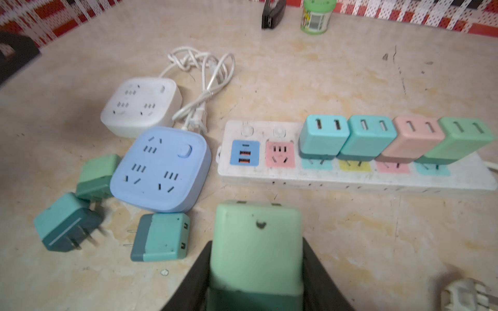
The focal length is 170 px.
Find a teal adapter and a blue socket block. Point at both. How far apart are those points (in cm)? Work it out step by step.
Teal adapter: pixel (66, 223), depth ≈ 18.0 cm
Blue socket block: pixel (324, 135), depth ≈ 16.7 cm
Gap in the image plane ≈ 27.5 cm
Depth gap = 18.0 - 16.7 = 1.3 cm
Distance = √(gap in the image plane² + depth gap²) = √(27.5² + 1.3²) = 27.5 cm
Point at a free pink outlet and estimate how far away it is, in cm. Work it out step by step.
Location: (281, 158)
Edge pixels: (266, 154), (294, 154)
Size in pixels = 294 - 266 = 28 px
Actual size ≈ 3.4 cm
Depth = focal length · actual size / size in pixels = 170 · 3.4 / 28 = 20.6 cm
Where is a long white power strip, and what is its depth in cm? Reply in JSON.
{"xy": [441, 184], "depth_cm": 18.4}
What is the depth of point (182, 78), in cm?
33.4
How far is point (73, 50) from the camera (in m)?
0.398
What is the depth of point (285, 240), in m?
0.074
